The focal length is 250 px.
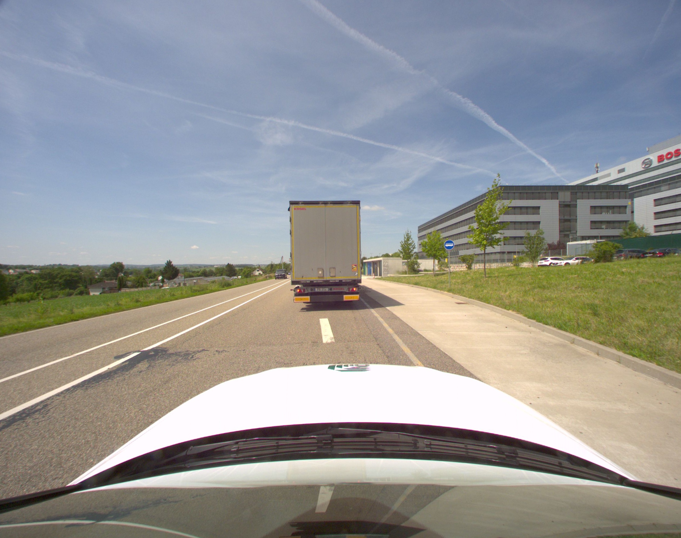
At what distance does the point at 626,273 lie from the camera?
11474 millimetres

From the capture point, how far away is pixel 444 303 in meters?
10.9

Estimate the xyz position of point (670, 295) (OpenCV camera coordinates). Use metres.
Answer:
(8.27, 0.70, 6.48)

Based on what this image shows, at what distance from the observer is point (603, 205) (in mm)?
72251

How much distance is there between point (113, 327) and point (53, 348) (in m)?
2.09

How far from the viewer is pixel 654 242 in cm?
3712

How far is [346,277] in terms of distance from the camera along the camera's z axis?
911 centimetres

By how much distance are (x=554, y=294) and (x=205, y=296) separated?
62.6 ft

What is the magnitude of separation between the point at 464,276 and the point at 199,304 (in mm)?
17508

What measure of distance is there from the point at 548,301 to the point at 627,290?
82.0 inches

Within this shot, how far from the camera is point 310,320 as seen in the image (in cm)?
756

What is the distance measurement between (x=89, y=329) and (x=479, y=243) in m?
19.1

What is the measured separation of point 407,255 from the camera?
110ft

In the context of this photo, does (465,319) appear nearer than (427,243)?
Yes

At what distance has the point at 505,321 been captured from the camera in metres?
6.94

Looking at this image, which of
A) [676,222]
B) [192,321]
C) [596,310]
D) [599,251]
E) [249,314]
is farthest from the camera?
[676,222]

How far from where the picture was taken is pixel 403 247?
33.9 meters

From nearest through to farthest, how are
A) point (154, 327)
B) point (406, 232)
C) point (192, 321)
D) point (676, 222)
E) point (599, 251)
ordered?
point (154, 327)
point (192, 321)
point (599, 251)
point (406, 232)
point (676, 222)

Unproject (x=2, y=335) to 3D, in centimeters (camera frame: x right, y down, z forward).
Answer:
(-944, 183, 701)

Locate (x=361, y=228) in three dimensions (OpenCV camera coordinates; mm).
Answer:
(596, -1358, 9119)

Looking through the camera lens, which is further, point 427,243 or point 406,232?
point 406,232

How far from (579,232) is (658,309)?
89.9 m
